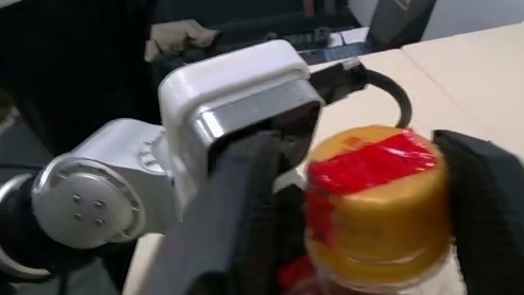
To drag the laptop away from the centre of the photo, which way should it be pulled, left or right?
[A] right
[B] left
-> A
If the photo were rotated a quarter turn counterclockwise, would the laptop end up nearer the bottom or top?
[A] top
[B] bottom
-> A
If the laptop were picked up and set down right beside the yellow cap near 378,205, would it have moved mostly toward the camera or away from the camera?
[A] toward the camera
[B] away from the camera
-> A
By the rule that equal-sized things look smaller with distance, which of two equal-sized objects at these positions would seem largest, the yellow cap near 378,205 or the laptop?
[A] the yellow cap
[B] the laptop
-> A
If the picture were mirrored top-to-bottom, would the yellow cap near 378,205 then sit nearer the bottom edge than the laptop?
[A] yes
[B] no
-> B
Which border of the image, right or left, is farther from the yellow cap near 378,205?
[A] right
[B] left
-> B
